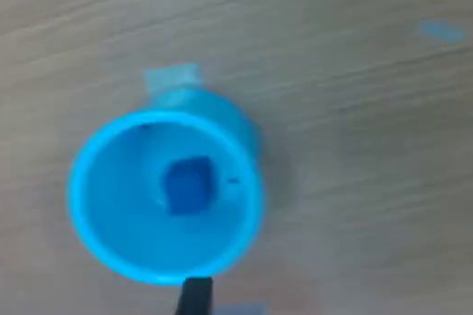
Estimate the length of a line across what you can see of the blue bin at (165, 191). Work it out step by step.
True span ≈ 9.8 cm
Opposite edges: (129, 114), (217, 273)
Span in the image = √((217 − 129)² + (273 − 114)²) = 182 px
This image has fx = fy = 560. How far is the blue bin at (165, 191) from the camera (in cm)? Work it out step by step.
Depth = focal length × true span / span in the image = 560 × 9.8 / 182 = 30.2 cm
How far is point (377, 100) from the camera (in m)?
0.338
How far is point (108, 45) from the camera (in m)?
0.336
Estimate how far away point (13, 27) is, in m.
0.336
